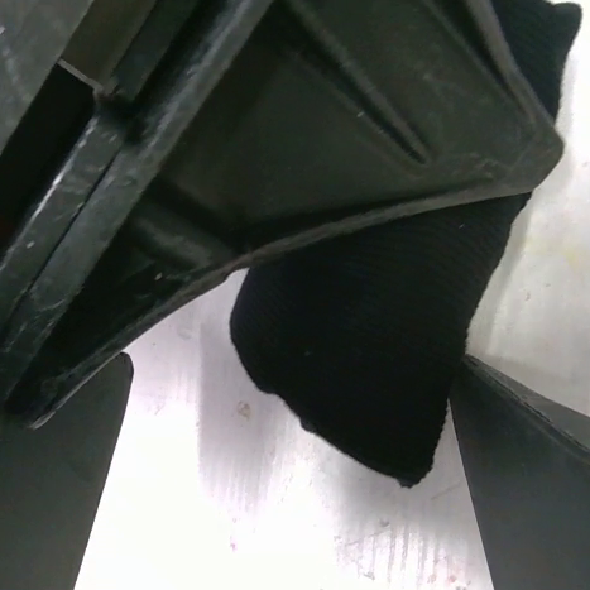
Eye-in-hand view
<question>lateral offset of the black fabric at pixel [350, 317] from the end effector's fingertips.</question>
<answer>Taken left-right from the claw, the black fabric is located 15 mm right.</answer>
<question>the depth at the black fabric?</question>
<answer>The depth of the black fabric is 118 mm.</answer>
